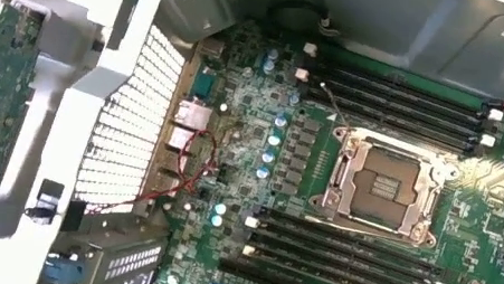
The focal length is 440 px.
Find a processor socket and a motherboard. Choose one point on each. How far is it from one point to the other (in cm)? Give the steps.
Processor socket: at (384, 183), depth ≈ 33.9 cm
Motherboard: at (365, 204), depth ≈ 33.8 cm
Gap across the image ≈ 2.1 cm
Depth gap = 33.9 - 33.8 = 0.1 cm
Distance = √(gap across the image² + depth gap²) = √(2.1² + 0.1²) = 2.1 cm
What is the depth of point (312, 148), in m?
0.340
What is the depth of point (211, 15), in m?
0.264
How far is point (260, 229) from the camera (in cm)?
33.4
